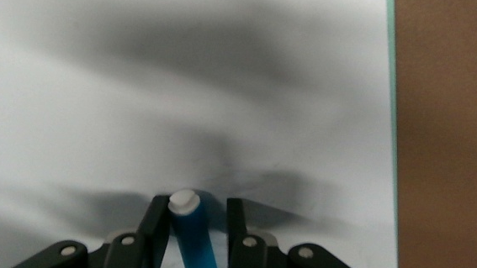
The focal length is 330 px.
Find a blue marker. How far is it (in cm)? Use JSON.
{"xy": [198, 249], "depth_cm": 15.3}
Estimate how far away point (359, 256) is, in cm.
16.5
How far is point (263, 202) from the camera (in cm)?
15.7
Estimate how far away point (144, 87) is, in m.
0.142
